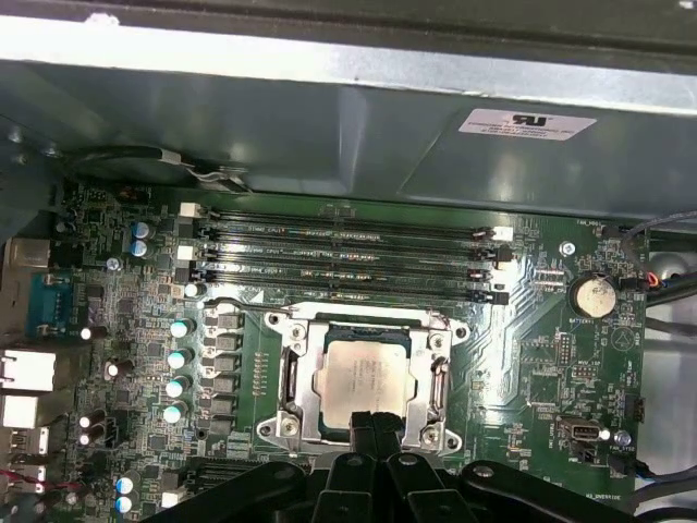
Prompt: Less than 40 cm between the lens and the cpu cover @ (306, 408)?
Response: Yes.

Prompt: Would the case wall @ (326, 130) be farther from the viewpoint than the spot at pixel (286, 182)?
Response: No.

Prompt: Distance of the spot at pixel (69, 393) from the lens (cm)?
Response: About 20.9 cm.

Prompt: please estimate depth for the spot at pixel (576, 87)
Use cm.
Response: About 7.1 cm.

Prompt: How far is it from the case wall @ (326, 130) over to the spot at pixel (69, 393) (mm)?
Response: About 183 mm.

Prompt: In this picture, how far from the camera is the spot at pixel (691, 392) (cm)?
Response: About 23.4 cm.

